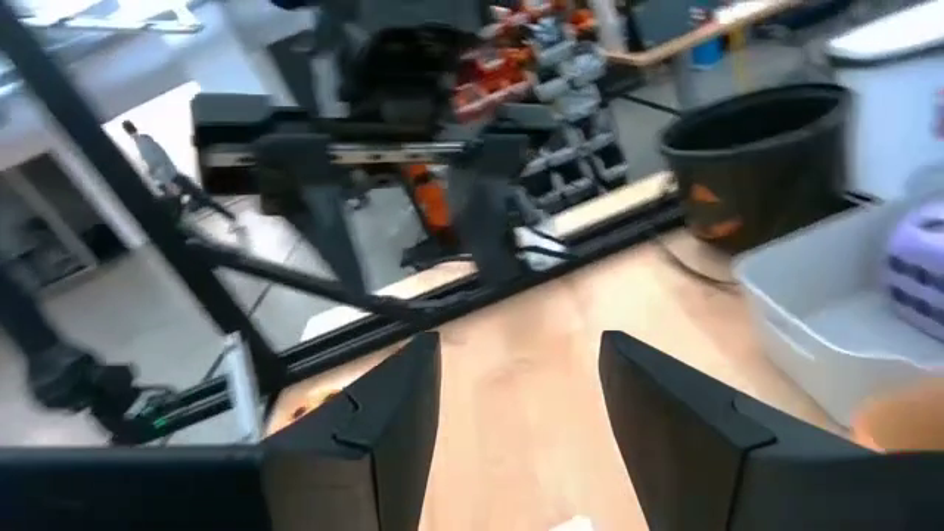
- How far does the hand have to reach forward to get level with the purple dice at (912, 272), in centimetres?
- 21.9 centimetres
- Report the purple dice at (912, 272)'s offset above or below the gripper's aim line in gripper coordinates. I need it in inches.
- 2.6 inches down
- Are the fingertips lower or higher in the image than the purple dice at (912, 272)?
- lower
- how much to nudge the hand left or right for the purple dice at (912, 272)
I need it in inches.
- 11.9 inches right
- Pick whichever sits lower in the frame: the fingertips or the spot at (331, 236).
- the fingertips
